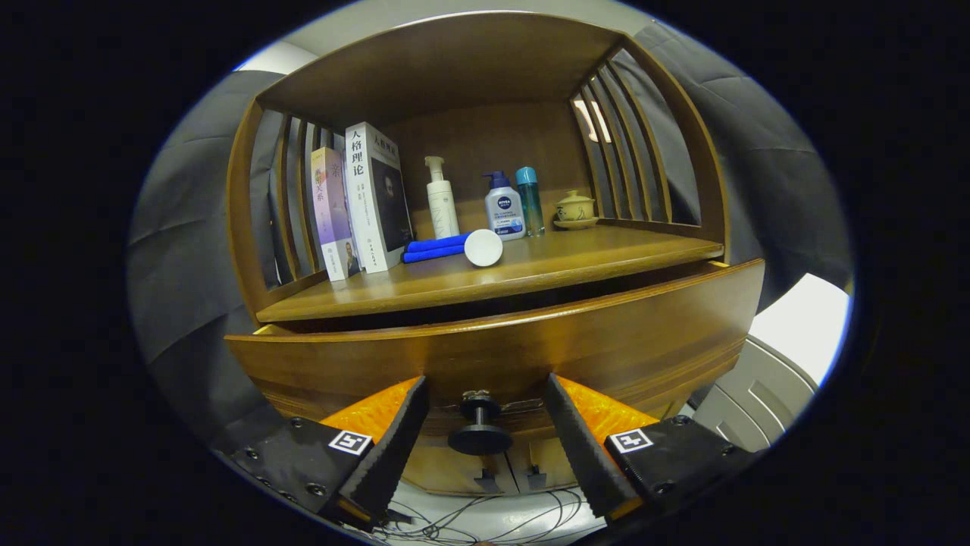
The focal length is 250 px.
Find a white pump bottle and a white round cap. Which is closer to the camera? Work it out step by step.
White pump bottle: at (442, 201), depth ≈ 40.1 cm
White round cap: at (483, 247), depth ≈ 23.1 cm
Comparison: 23.1 < 40.1
Closer: white round cap
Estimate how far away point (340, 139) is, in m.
0.408
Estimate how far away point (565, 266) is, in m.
0.191
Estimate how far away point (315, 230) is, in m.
0.324
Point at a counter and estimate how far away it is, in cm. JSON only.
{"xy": [530, 277], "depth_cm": 18.1}
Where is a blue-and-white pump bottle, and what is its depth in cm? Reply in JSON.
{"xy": [504, 208], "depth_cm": 39.8}
